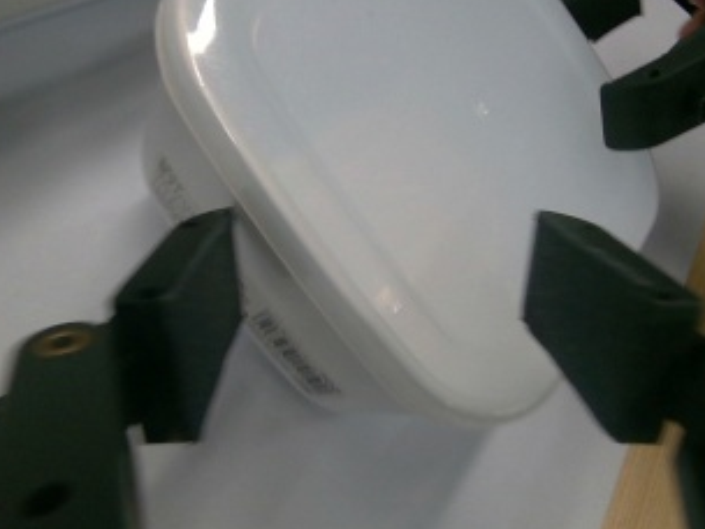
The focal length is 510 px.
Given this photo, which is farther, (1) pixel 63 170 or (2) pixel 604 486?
(2) pixel 604 486

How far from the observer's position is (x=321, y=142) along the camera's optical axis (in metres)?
0.113

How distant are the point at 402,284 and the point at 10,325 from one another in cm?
9.9

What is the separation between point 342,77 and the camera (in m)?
0.123

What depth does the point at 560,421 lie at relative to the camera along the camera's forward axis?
0.589ft

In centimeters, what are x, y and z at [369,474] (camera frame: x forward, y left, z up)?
(14.5, -0.5, -6.1)

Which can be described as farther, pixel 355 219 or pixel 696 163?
pixel 696 163

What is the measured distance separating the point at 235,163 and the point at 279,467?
0.086 m

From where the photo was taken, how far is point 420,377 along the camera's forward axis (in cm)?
10.5

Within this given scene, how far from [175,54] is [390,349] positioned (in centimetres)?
7.0

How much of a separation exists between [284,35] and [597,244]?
0.082 metres

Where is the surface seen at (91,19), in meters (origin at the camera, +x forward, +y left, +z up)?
(0.175, 0.092, 0.086)

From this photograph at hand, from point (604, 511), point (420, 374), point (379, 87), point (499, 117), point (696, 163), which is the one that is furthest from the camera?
point (696, 163)

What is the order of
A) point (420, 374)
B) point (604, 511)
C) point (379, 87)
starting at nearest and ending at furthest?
1. point (420, 374)
2. point (379, 87)
3. point (604, 511)

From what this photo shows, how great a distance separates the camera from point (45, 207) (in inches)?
5.59

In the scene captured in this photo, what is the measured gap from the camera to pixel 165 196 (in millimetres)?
130

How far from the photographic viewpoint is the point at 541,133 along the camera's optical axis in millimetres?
157

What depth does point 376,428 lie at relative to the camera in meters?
0.152

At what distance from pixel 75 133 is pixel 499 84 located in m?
0.132

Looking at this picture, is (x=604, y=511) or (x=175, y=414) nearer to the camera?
(x=175, y=414)

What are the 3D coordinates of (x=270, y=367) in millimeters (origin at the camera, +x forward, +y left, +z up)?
(148, 24, -30)

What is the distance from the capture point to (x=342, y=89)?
0.401 feet

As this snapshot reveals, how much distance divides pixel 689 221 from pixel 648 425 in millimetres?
237
